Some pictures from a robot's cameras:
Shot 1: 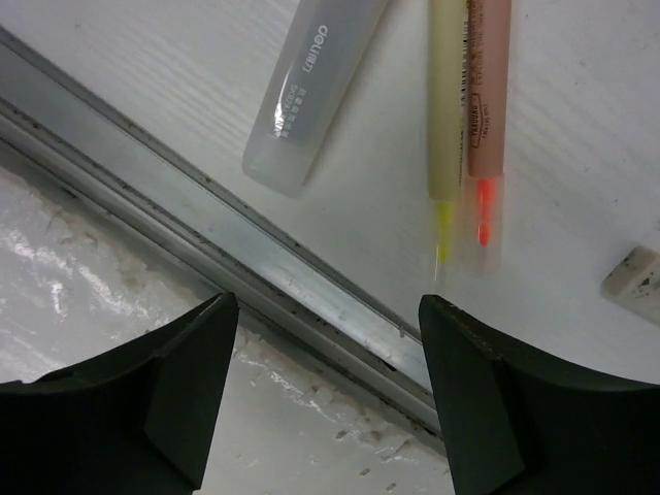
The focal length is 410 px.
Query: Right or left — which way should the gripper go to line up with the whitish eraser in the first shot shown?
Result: right
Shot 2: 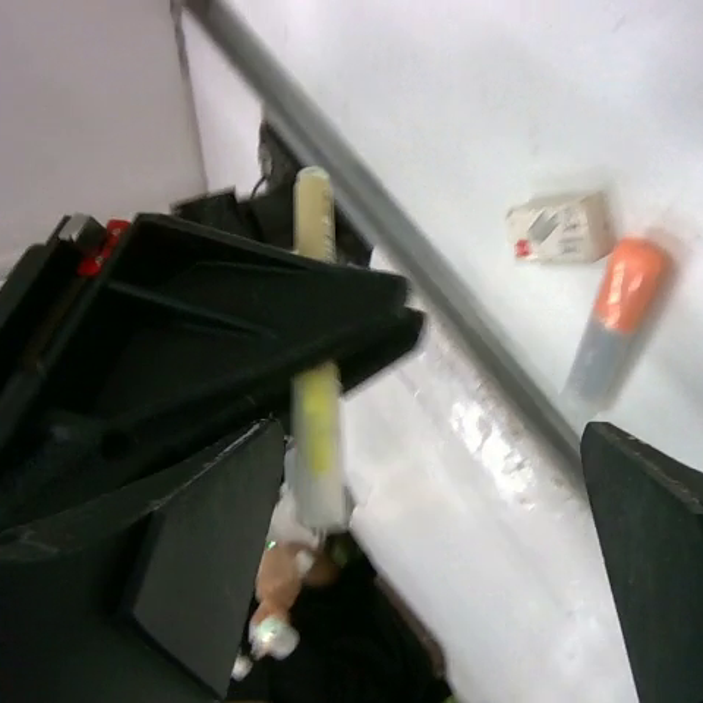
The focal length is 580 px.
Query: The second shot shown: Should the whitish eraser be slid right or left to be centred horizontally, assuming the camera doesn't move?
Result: left
